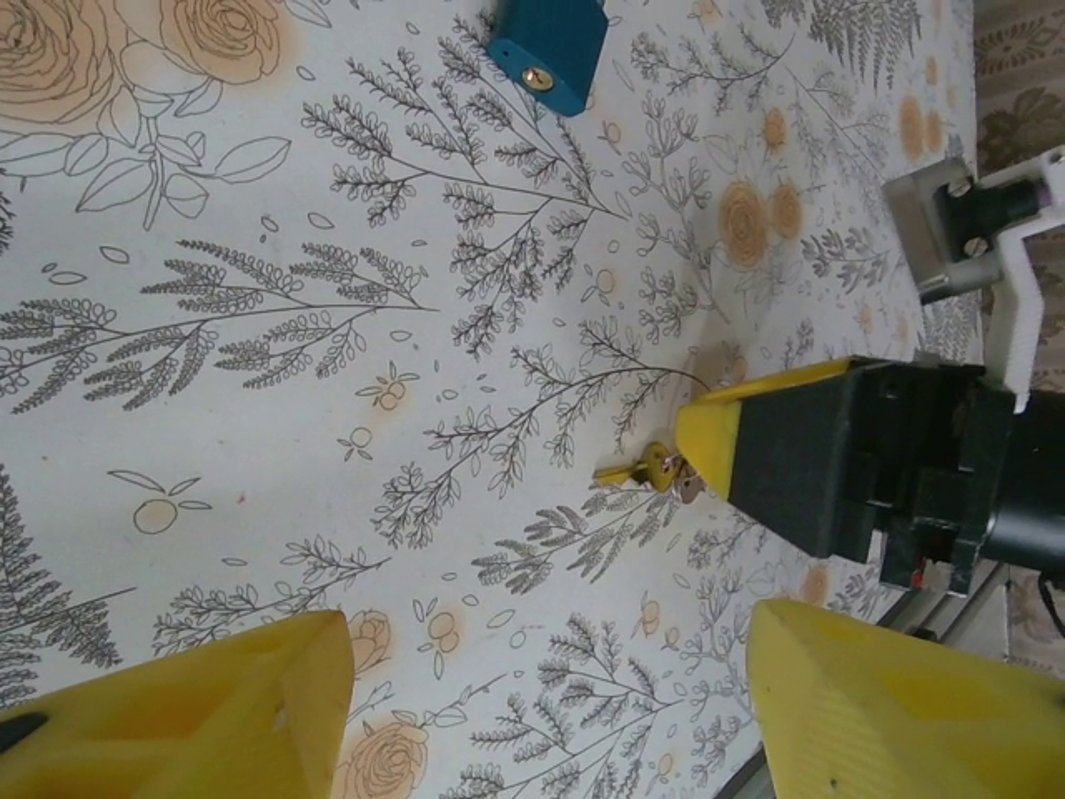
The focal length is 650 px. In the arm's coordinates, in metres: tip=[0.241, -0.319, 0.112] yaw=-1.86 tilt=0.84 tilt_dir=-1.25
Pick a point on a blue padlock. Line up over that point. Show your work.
Blue padlock: pixel (548, 47)
Spot straight below the gripper: (294, 535)
Gap right in the image ≈ 0.074 m
Gap up in the image ≈ 0.142 m
Image right, in the arm's axes = (cos(yaw), sin(yaw)) = (cos(-1.86), sin(-1.86)) = (-0.285, -0.958)
Image up, in the arm's axes = (-sin(yaw), cos(yaw)) = (0.958, -0.285)
Move = gap right × image right + gap up × image up = 0.074 × (-0.285, -0.958) + 0.142 × (0.958, -0.285) = (0.115, -0.111) m
New position = tip + move = (0.241, -0.319) + (0.115, -0.111) = (0.356, -0.430) m
Distance to move = √(0.115² + (-0.111)²) = 0.160 m
Lined up before the move (within 0.02 m)? 0.160 ≥ 0.02, so no
